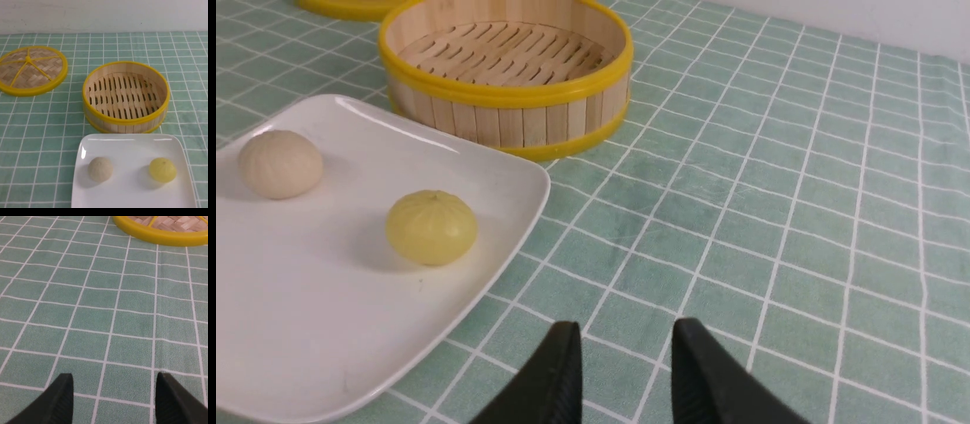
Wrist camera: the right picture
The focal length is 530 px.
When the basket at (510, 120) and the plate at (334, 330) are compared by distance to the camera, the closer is the plate.
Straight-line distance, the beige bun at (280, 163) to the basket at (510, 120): 6.4 in.
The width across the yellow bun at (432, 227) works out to 2.2 in.
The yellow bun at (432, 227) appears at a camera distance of 12.9 in.
